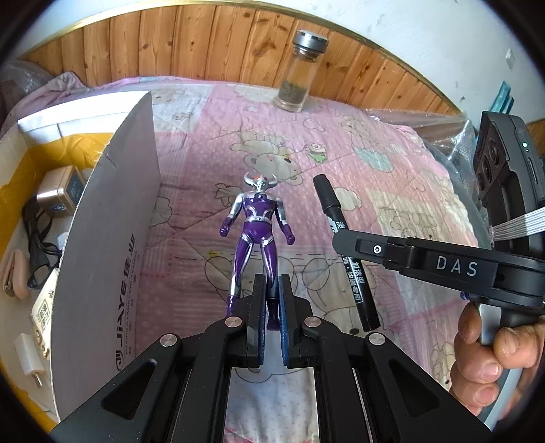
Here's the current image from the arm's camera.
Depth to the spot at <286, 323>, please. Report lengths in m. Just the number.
0.08

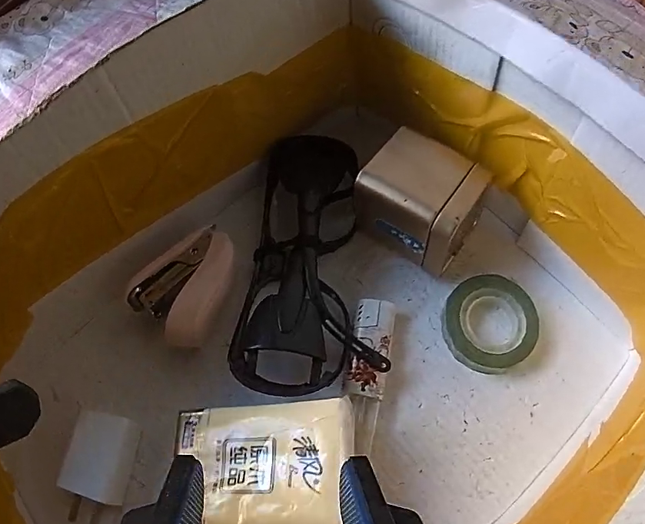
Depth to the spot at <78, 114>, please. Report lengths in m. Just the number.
0.16

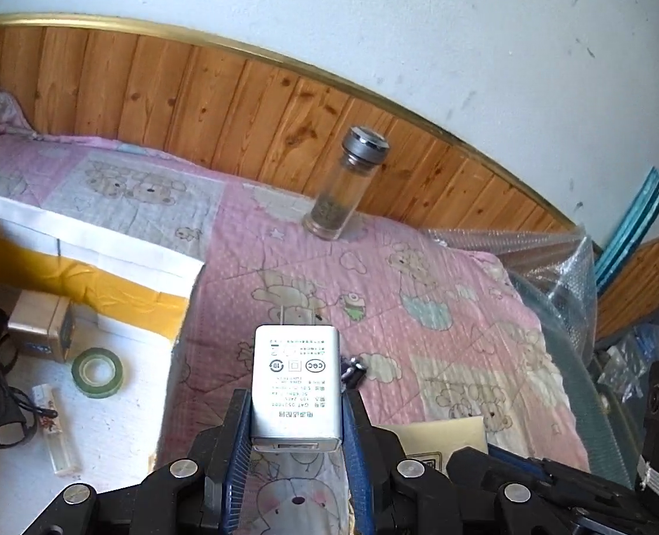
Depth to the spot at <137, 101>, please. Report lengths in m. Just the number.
0.50

